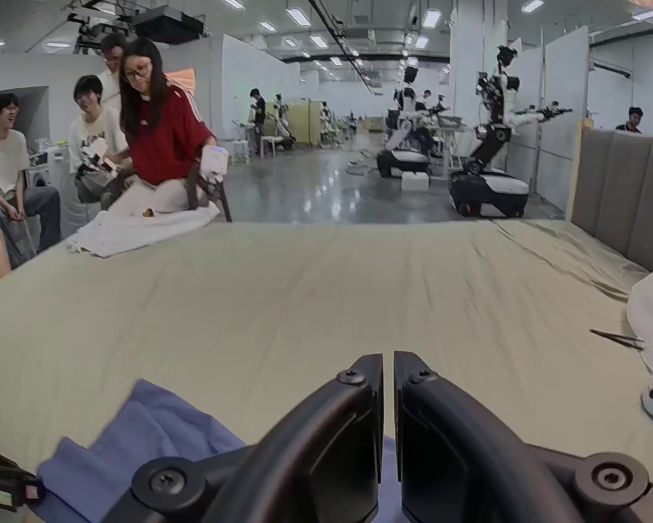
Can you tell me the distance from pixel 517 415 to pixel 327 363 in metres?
0.270

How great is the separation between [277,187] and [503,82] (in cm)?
292.4

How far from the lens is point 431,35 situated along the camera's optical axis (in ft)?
18.138

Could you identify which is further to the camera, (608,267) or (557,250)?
(557,250)

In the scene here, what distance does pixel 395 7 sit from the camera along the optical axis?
218.18 inches

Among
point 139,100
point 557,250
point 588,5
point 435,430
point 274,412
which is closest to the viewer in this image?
point 435,430

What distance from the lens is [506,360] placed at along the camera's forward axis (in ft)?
1.270

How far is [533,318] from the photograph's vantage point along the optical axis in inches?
17.93

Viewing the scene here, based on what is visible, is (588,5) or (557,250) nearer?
(557,250)

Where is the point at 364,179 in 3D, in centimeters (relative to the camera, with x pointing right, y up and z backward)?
(50.6, 110.7, -402.3)

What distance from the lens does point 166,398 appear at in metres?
0.377

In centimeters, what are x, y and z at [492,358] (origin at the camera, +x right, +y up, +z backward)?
(23.9, -15.3, -39.7)

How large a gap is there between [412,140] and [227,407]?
4654mm

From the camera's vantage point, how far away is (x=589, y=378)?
1.010 feet

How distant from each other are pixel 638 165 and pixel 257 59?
7.847m

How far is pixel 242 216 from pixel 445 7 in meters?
6.289

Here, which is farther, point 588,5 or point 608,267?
point 588,5

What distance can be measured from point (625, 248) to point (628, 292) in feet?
0.773

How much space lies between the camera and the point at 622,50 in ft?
11.744

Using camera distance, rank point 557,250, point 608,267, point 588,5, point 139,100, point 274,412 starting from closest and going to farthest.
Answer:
point 274,412 < point 608,267 < point 557,250 < point 139,100 < point 588,5

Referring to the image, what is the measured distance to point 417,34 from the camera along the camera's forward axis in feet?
18.162

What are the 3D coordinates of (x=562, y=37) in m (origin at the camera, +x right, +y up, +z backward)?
(2.094, 2.064, -1.678)

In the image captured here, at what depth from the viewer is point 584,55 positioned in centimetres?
142.4
